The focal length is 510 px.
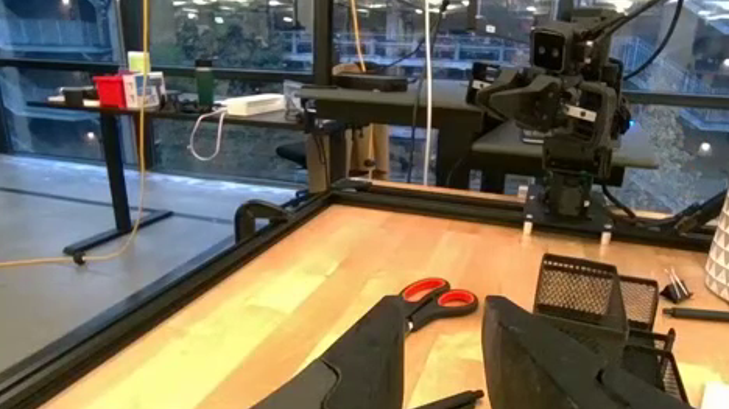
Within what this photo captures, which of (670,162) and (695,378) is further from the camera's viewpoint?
(670,162)

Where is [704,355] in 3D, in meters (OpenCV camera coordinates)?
(0.298, 0.132, 0.421)

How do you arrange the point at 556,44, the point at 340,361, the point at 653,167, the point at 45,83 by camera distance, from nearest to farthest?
1. the point at 340,361
2. the point at 556,44
3. the point at 653,167
4. the point at 45,83

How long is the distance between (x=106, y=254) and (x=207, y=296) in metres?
2.394

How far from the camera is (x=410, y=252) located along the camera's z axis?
0.627 meters

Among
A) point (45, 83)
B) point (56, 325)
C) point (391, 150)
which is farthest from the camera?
point (45, 83)

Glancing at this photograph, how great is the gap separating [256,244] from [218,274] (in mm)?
81

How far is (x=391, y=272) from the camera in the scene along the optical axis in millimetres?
569

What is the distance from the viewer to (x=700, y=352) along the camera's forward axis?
426mm

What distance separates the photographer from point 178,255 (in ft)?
8.556

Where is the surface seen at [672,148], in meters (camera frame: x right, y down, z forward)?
(1.827, -0.334, 2.929)

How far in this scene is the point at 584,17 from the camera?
23.10 inches

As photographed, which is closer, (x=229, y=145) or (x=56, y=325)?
(x=56, y=325)

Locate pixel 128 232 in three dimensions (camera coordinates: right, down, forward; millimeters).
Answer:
(-1280, 155, 2779)

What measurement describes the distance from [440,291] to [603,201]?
40.4cm

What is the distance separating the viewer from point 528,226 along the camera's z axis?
701mm

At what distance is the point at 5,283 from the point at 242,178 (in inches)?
62.40

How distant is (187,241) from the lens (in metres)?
2.768

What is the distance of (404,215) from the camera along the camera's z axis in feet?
2.527

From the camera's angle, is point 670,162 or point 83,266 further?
point 670,162

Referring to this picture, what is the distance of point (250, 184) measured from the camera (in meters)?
3.596

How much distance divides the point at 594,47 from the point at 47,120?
14.115 feet
